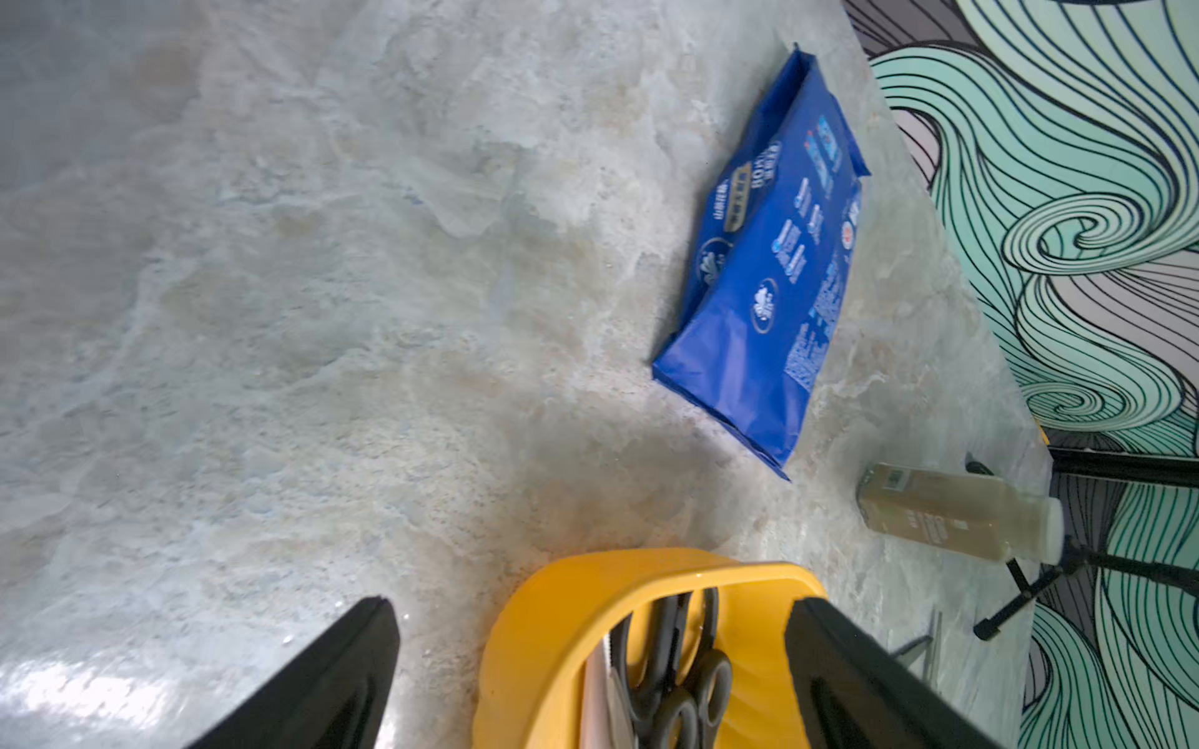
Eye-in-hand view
What is the Euclidean distance between the yellow plastic tray at (x=572, y=602) and the blue packet at (x=743, y=357) (meters)? Just the number. -> 0.146
For this image, determine the depth of the yellow plastic tray. Report lengths in meters. Just the number. -> 0.140
Tell me the distance from the camera to the blue packet at (x=743, y=357). Report lengths in meters. Just the number. -> 0.224
